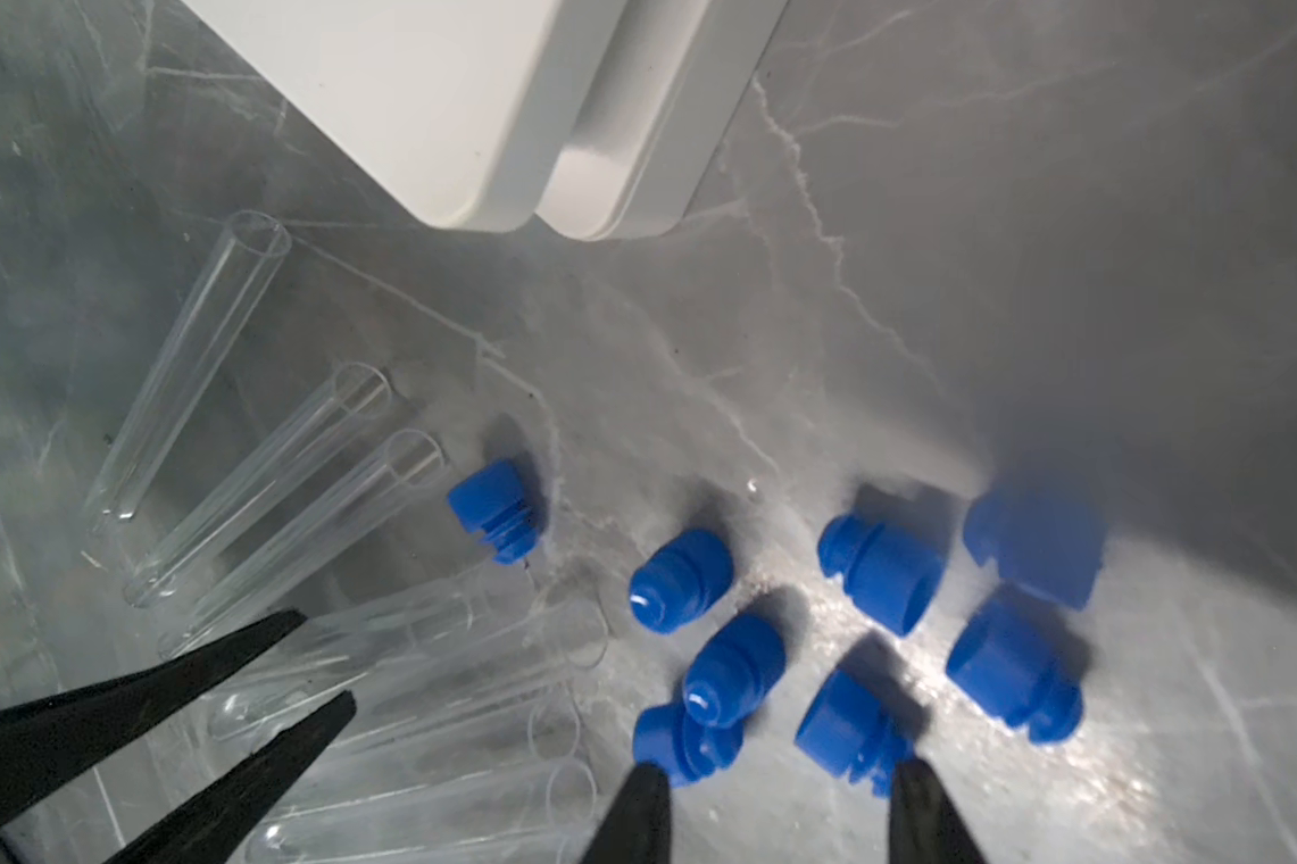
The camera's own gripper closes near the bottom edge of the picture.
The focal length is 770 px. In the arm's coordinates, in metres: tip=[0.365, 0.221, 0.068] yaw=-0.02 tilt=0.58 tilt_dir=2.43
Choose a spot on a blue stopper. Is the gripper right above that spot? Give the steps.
Blue stopper: at (733, 673)
Going straight down, the gripper lands at: (893, 629)
Gap right in the picture ~ -0.027 m
Gap up in the picture ~ -0.009 m
Picture right, in the arm's axes = (cos(yaw), sin(yaw)) = (cos(-0.02), sin(-0.02)) = (1.000, -0.020)
Picture up, in the arm's axes = (-sin(yaw), cos(yaw)) = (0.020, 1.000)
Move = gap right * picture right + gap up * picture up = -0.027 * (1.000, -0.020) + (-0.009) * (0.020, 1.000) = (-0.027, -0.008) m
Target = tip + move = (0.365, 0.221) + (-0.027, -0.008) = (0.338, 0.213) m
Length of the move = sqrt((-0.027)**2 + (-0.008)**2) = 0.028 m
Lined up (within 0.02 m)? 0.028 >= 0.02, so no
